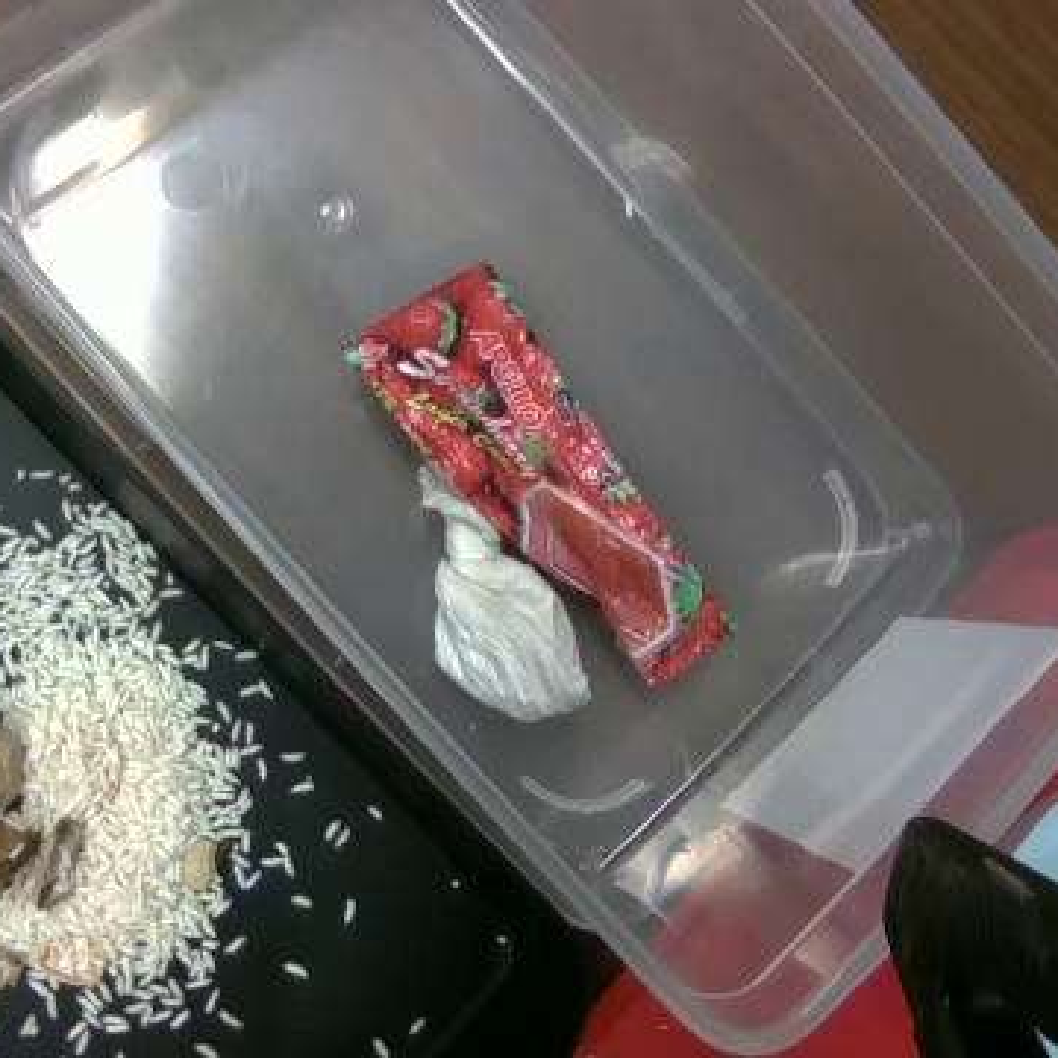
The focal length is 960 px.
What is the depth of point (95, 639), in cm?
26.9
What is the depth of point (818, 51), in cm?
23.3
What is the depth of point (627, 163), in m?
0.317
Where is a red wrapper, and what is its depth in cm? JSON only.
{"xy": [536, 474], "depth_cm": 27.7}
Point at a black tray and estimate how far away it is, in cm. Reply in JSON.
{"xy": [377, 886], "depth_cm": 27.5}
